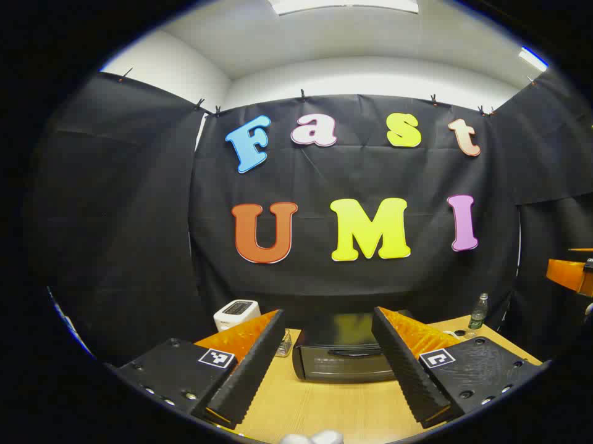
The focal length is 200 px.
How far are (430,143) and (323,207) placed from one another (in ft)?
2.150

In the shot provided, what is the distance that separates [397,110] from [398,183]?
0.501 meters

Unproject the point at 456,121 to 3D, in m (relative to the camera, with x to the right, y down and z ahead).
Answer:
(0.828, -0.651, 0.665)

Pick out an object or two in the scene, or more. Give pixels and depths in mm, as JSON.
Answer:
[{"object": "electric oven", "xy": [343, 357], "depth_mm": 309}]

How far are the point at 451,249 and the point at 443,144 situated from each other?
590 millimetres

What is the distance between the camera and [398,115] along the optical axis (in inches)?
31.05

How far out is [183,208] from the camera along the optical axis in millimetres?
833

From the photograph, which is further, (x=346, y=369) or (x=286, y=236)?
(x=286, y=236)

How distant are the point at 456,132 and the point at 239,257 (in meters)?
1.274

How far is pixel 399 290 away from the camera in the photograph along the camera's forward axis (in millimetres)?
658

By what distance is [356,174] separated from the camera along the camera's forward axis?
0.794m

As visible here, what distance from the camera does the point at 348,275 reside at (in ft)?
2.337

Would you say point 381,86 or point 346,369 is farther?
point 381,86

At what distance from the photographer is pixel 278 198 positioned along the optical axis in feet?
2.736

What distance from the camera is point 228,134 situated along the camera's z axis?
925 mm

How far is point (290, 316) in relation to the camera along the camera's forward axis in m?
0.728

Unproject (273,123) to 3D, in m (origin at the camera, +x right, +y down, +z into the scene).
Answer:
(-0.141, -0.576, 0.899)

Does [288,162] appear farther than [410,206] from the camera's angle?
Yes
